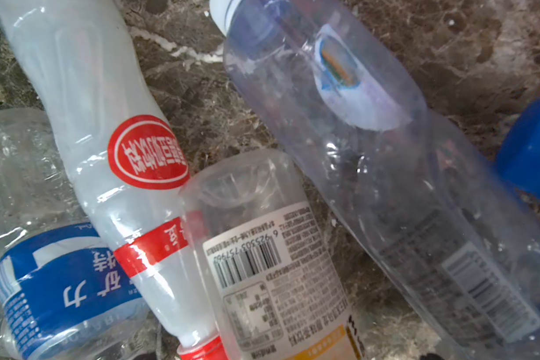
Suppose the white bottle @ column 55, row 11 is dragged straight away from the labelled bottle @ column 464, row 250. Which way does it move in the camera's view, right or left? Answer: Left
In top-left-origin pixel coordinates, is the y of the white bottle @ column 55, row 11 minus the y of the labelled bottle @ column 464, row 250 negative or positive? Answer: Negative
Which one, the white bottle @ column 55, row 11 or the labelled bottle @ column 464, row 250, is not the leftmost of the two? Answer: The labelled bottle
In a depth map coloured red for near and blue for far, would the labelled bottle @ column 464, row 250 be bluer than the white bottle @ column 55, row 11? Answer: No
